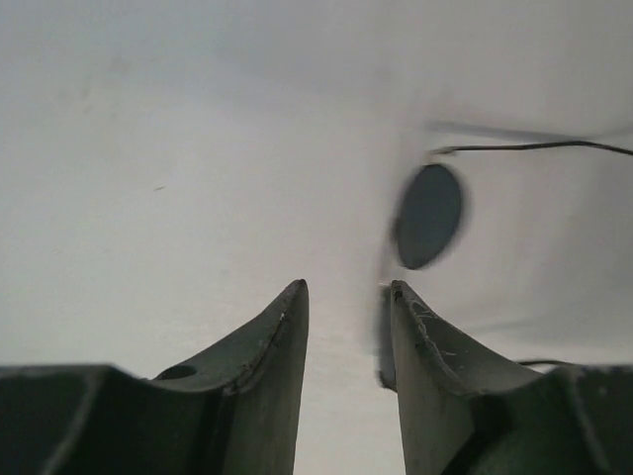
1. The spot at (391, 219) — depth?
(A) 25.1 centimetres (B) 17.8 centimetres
(A) 25.1 centimetres
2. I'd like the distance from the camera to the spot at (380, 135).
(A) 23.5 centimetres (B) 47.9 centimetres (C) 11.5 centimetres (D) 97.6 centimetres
(A) 23.5 centimetres
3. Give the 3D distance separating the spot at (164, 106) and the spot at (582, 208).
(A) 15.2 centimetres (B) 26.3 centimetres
(B) 26.3 centimetres
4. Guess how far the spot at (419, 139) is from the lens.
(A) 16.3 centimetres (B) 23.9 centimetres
(B) 23.9 centimetres
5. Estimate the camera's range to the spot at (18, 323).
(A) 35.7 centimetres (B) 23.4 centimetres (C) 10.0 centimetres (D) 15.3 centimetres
(B) 23.4 centimetres
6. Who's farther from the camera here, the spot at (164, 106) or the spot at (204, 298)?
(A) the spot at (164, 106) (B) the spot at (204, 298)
(B) the spot at (204, 298)
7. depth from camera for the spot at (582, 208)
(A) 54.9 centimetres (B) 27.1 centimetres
(B) 27.1 centimetres
